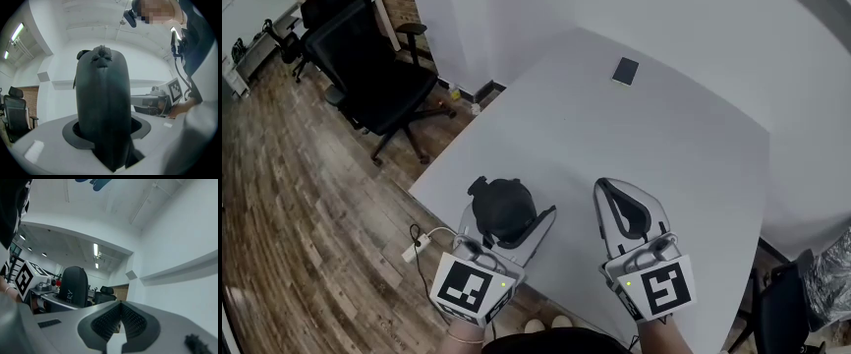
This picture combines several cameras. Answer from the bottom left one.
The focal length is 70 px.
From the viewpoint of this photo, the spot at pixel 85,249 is 5.06m away.
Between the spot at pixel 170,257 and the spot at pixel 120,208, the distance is 2.16m.
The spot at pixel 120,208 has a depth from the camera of 1.81m.
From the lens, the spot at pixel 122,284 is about 2.60m away.
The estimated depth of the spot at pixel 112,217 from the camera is 1.99m.
